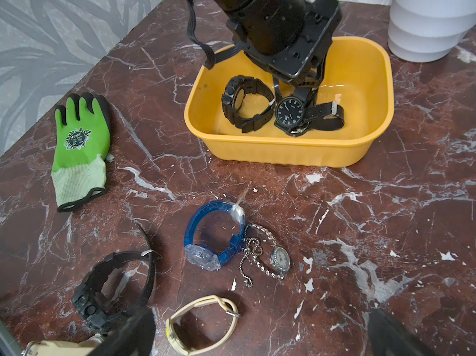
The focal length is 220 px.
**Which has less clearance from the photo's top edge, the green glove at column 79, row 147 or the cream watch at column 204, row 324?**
The green glove

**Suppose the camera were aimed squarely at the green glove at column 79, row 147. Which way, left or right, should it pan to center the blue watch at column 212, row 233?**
Right

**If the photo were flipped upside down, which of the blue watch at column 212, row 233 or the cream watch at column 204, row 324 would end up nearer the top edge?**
The cream watch

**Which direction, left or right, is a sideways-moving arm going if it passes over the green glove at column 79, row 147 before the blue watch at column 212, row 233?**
Right

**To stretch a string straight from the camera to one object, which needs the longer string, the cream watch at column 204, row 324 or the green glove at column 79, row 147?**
The green glove

